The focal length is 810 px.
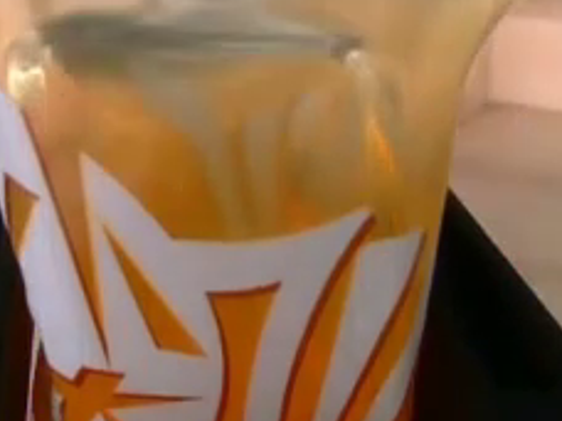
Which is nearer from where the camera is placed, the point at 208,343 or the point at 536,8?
the point at 208,343

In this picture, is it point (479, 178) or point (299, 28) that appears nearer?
point (299, 28)

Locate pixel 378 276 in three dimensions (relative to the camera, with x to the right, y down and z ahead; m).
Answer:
(0.009, 0.007, 0.082)

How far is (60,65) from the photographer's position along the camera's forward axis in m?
0.070

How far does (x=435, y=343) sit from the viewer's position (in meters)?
0.096

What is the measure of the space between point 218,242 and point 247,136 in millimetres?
11

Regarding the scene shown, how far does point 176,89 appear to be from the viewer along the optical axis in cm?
7.0

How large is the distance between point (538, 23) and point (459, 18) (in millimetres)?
673

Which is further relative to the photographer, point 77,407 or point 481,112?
point 481,112

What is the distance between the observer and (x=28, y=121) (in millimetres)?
72

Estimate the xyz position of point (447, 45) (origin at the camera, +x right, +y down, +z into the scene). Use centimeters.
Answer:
(1.5, -1.5, 7.7)

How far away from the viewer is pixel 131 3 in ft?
0.223

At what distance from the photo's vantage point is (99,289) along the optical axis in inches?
3.07

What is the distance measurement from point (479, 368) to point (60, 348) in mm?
44

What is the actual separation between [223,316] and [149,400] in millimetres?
12

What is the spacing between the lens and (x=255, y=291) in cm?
7.9

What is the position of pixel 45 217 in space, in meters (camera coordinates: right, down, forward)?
(-0.023, 0.001, 0.076)

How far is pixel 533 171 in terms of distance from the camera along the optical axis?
64.7cm

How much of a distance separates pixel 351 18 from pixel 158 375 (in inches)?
1.55

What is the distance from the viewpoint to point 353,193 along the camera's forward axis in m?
0.078
